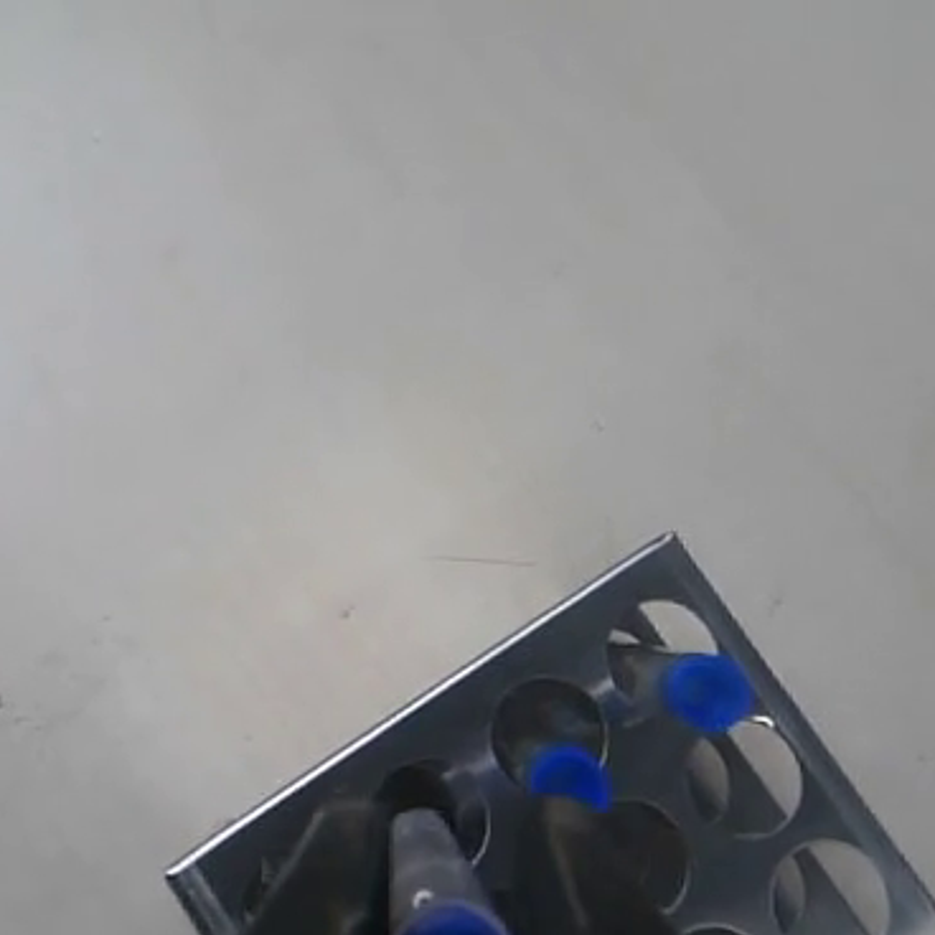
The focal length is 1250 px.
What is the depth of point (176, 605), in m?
0.292
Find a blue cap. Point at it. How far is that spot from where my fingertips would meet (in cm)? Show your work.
Where the fingertips would meet: at (455, 890), depth ≈ 12.0 cm
Blue cap: at (705, 692), depth ≈ 18.8 cm
Ahead = object depth − fingertip depth = 18.8 − 12.0 = 6.8 cm
Right of the fingertips ≈ 3.7 cm
Down from the fingertips ≈ -1.2 cm
Total distance = √(ahead² + right² + down²) = √(6.8² + 3.7² + (-1.2)²) = 7.8 cm
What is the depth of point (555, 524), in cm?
30.7
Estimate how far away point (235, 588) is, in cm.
29.4
